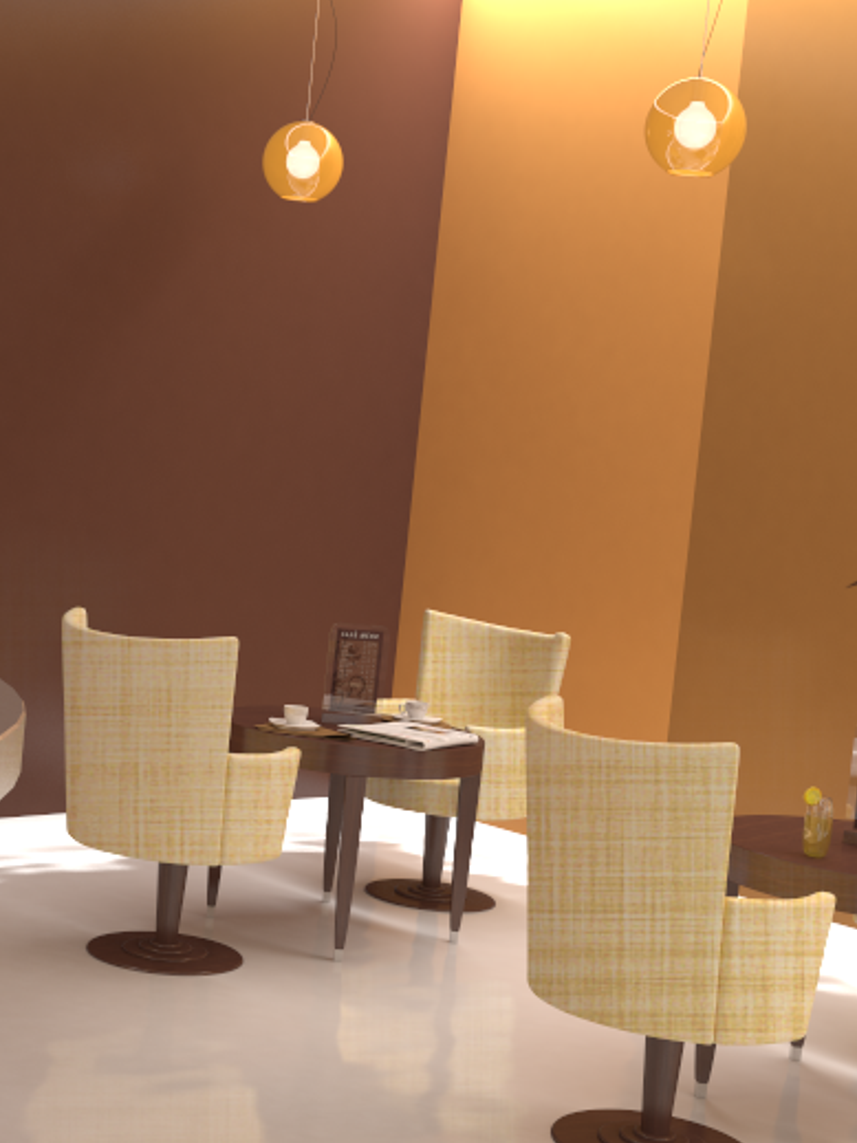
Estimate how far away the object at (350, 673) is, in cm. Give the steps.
Edges: (361, 626), (350, 716)
Real span ≈ 30.0 cm
Span in pixels = sqrt((361 - 350)^2 + (716 - 626)^2) = 91 px
Focal length ≈ 1950 px
Distance from the camera = focal length * real span / span in pixels = 1950 * 30.0 / 91 = 642.9 cm
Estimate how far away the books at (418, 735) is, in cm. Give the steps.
Edges: (339, 726), (480, 743)
Real span ≈ 45.3 cm
Span in pixels = sqrt((480 - 339)^2 + (743 - 726)^2) = 142 px
Distance from the camera = focal length * real span / span in pixels = 1950 * 45.3 / 142 = 622.1 cm
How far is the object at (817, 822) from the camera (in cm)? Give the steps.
Edges: (818, 787), (816, 858)
Real span ≈ 17.6 cm
Span in pixels = sqrt((818 - 816)^2 + (858 - 787)^2) = 71 px
Distance from the camera = focal length * real span / span in pixels = 1950 * 17.6 / 71 = 483.4 cm
